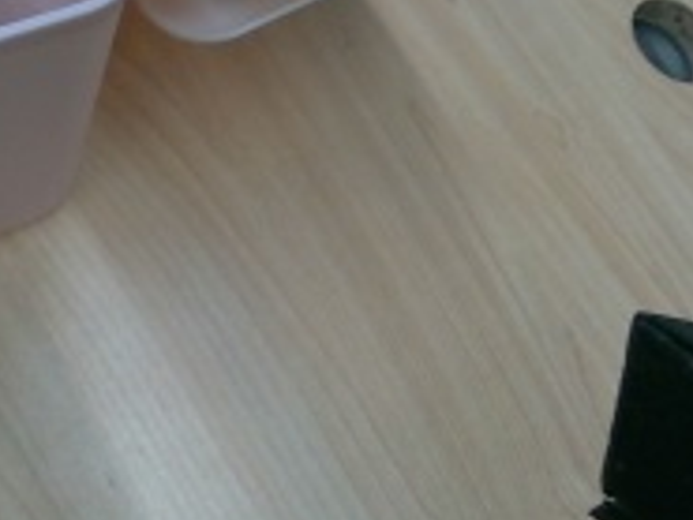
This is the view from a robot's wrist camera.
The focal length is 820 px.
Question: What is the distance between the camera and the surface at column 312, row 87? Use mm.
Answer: Roughly 345 mm

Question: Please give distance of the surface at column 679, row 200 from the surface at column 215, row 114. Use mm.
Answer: Roughly 217 mm

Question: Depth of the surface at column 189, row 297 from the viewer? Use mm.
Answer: Roughly 290 mm

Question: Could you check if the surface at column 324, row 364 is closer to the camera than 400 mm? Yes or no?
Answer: Yes

